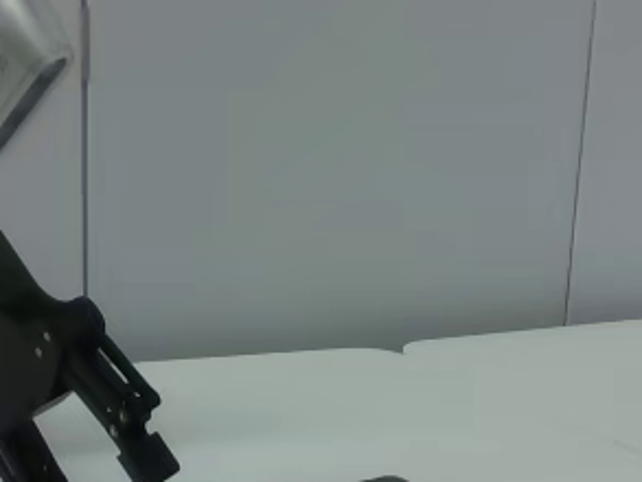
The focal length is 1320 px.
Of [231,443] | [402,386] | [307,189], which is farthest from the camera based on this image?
[307,189]

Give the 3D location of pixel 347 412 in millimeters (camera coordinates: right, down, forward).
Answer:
(15, 100, 764)

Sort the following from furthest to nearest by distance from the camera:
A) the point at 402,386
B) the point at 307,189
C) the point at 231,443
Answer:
the point at 307,189, the point at 402,386, the point at 231,443

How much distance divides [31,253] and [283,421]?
23.4 centimetres

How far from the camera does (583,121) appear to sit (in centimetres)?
103.2

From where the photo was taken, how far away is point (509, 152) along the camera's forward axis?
101.1 cm

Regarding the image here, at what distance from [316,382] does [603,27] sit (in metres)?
0.38

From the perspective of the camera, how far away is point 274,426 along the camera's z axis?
0.73 m

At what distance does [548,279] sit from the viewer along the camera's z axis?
1046 millimetres

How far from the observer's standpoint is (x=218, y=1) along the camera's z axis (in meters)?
0.90

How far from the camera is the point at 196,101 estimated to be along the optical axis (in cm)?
90.5

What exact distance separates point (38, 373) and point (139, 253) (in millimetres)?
366

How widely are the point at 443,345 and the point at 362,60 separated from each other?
0.21 m

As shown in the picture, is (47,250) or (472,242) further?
(472,242)

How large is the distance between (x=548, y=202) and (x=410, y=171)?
124 mm

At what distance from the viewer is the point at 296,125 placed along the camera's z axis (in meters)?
0.94

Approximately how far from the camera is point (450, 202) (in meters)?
1.00

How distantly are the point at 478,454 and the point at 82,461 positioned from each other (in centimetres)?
20.6

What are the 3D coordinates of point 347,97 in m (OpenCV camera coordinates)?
(0.018, -0.101, 0.949)

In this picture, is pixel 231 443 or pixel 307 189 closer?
pixel 231 443

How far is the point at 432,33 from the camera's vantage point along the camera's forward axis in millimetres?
968

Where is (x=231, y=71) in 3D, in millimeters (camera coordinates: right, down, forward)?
(-61, -115, 911)

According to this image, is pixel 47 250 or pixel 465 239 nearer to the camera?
pixel 47 250
